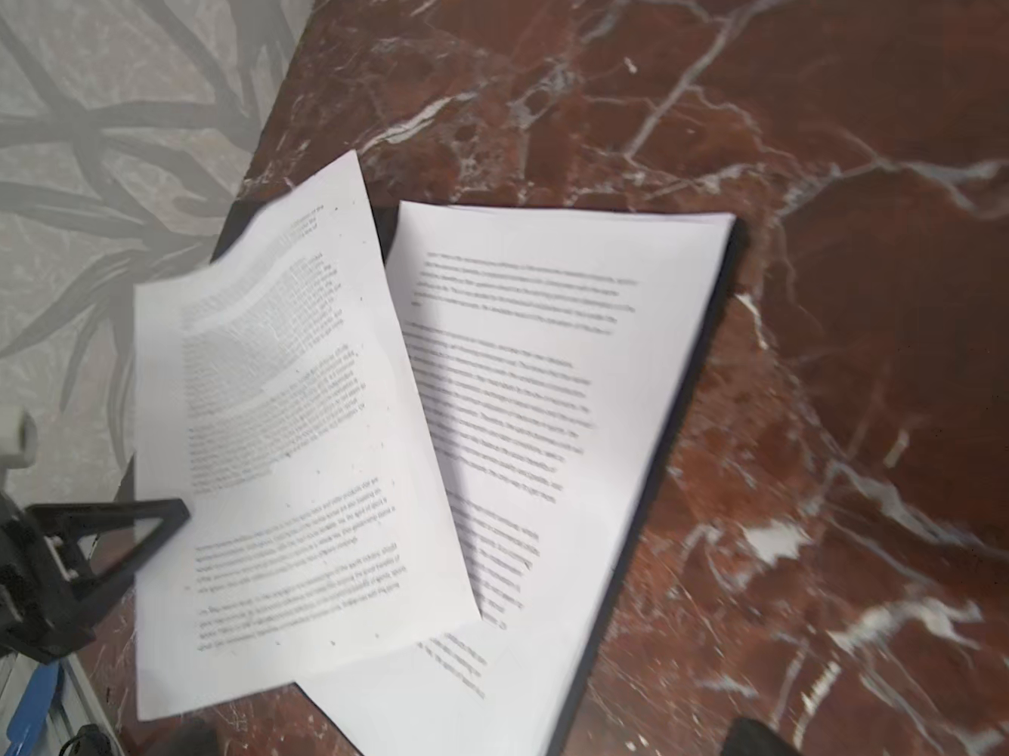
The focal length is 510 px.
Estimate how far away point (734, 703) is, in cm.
19.8
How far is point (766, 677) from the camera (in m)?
0.195
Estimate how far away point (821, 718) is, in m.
0.183
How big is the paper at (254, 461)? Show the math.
Real size ≈ 31.2 cm
Endpoints: (203, 269), (311, 675)
Size in the image = sqrt((311 - 203)^2 + (675 - 269)^2) = 420 px
